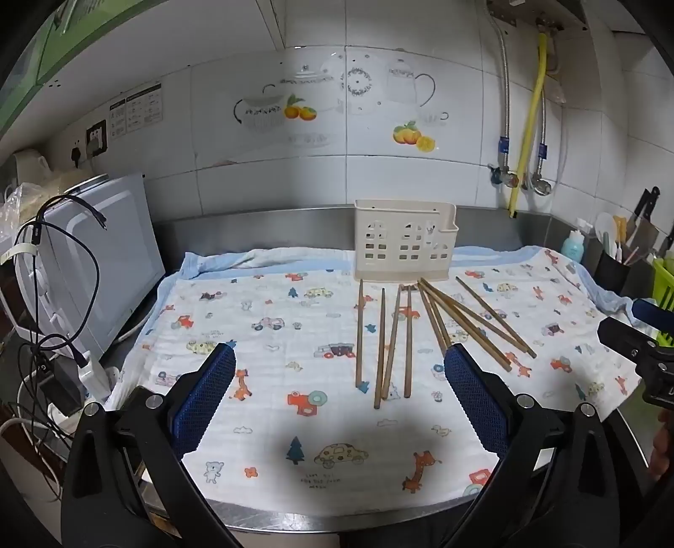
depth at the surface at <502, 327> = 0.361 m
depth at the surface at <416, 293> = 0.453 m
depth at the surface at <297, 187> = 0.529 m
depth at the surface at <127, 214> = 0.355 m
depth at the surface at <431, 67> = 0.411 m
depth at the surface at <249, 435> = 0.222 m
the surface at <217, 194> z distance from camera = 0.513 m
